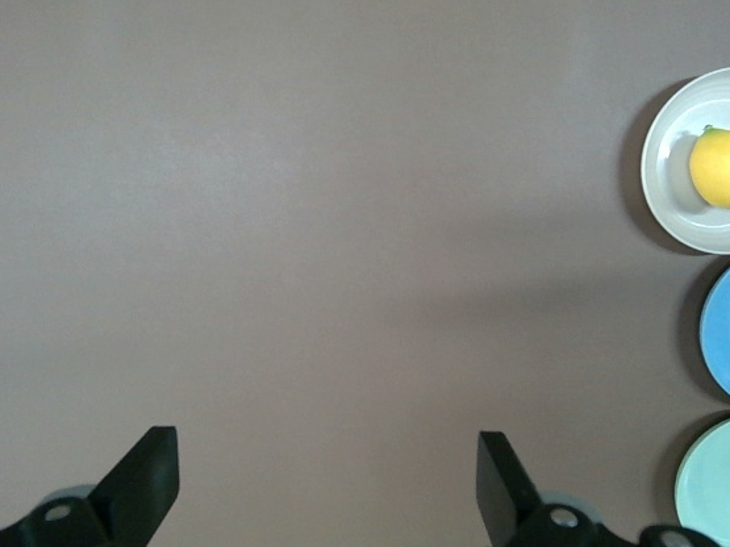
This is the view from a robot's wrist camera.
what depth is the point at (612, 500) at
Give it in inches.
About 24.5 in.
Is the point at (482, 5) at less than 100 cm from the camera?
Yes.
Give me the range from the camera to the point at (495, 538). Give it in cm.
About 12.9 cm.
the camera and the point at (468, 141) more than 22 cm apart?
Yes.
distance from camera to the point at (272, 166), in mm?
About 561 mm.
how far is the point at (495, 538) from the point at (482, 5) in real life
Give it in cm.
About 54.6 cm.
